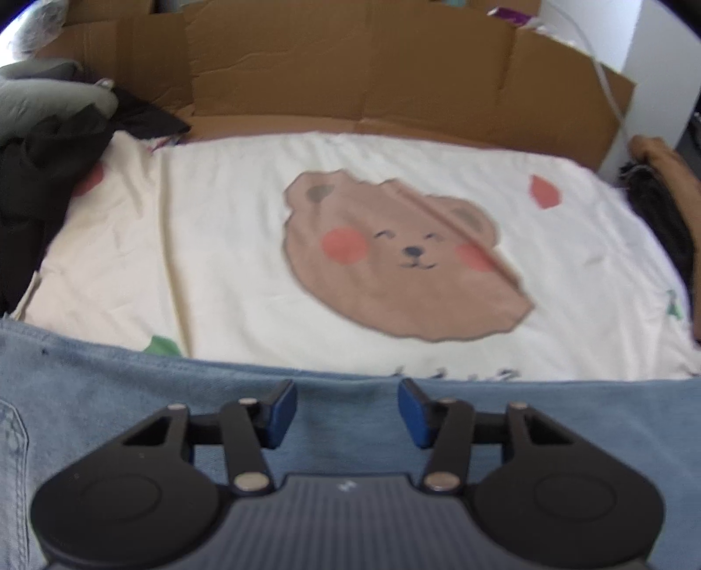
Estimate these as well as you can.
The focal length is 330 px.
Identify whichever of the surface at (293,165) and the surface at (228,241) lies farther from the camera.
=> surface at (293,165)
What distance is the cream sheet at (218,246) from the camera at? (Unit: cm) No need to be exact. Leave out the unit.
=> 24
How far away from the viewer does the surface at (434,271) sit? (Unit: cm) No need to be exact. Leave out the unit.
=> 25
